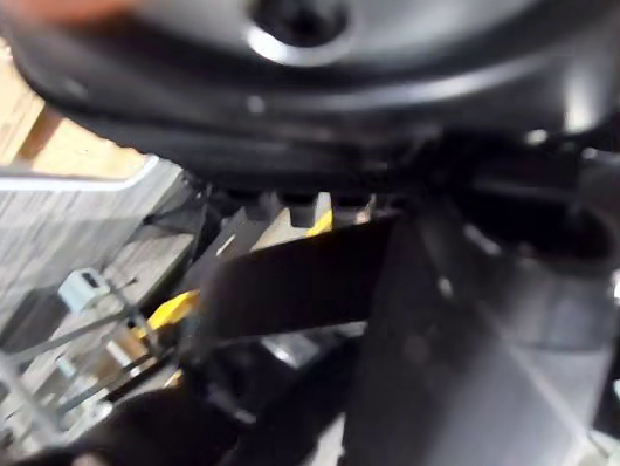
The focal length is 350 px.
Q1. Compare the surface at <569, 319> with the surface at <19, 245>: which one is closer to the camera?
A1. surface at <569, 319>

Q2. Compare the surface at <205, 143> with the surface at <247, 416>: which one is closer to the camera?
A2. surface at <205, 143>

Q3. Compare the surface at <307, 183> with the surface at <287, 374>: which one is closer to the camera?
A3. surface at <307, 183>

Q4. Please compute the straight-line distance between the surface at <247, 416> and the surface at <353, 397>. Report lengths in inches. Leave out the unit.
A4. 3.0

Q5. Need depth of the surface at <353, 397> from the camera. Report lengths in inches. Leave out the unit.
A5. 2.8

